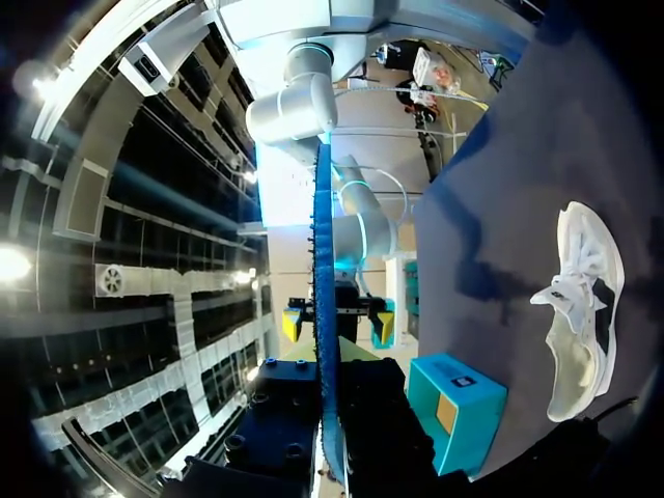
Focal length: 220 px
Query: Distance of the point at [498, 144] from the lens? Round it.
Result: Approximately 1 ft.
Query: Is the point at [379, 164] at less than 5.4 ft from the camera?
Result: Nope.
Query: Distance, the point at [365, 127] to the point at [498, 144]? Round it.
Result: Approximately 7 ft.
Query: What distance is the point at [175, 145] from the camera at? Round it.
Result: Approximately 11 ft.
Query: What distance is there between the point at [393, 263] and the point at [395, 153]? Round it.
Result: Approximately 4 ft.
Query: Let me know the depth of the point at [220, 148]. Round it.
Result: Approximately 15 ft.
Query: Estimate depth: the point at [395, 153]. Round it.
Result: Approximately 7 ft.
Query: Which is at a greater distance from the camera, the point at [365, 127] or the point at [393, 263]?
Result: The point at [365, 127].
